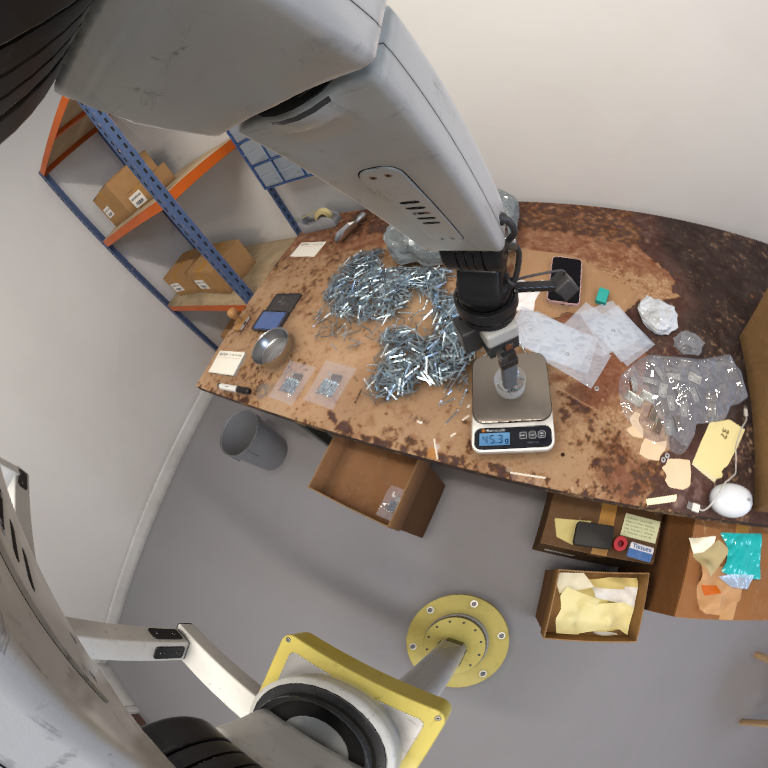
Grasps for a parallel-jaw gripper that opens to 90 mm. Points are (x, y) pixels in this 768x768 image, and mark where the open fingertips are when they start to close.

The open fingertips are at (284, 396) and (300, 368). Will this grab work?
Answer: Yes

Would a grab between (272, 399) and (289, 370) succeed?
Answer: No

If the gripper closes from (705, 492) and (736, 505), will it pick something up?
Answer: No

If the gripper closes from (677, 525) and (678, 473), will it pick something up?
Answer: No

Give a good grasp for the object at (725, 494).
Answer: [[716, 521], [720, 478]]

